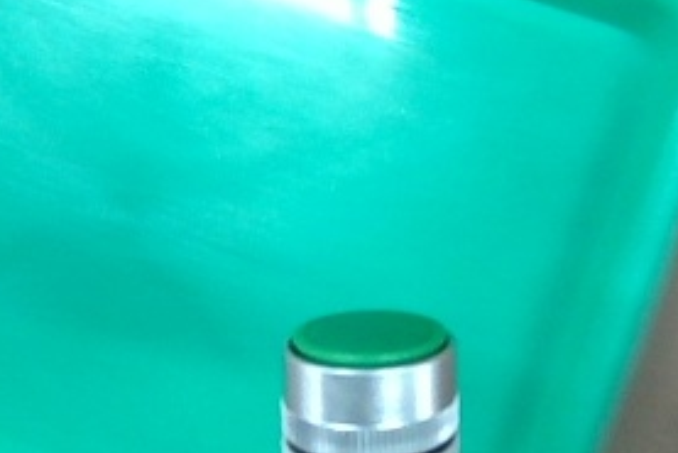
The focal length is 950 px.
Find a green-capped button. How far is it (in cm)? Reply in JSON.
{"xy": [351, 339], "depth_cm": 14.6}
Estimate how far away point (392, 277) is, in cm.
30.7
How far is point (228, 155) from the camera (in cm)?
30.7
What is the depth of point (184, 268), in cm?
31.5
